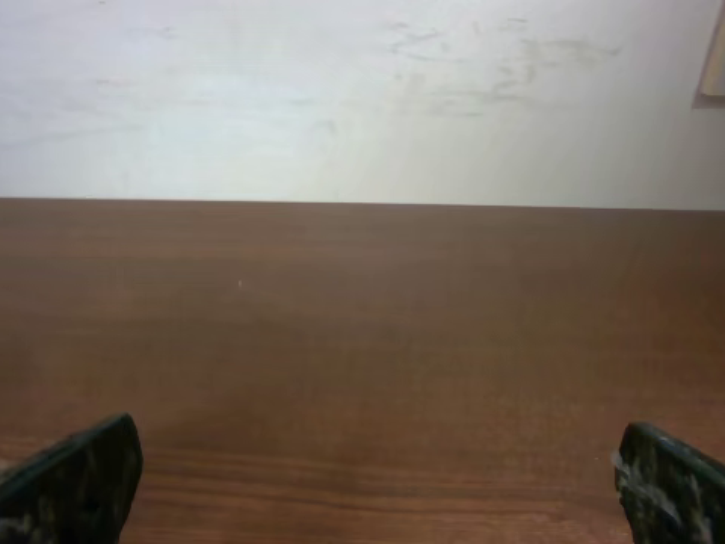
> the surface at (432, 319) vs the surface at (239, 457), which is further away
the surface at (432, 319)
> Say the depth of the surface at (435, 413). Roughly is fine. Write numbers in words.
thirteen inches
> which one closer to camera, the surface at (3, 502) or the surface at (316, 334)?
the surface at (3, 502)
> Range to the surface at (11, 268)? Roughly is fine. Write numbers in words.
twenty inches
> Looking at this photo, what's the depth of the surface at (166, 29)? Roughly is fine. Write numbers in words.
twenty-one inches
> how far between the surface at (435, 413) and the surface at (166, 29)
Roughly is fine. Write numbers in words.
twenty inches
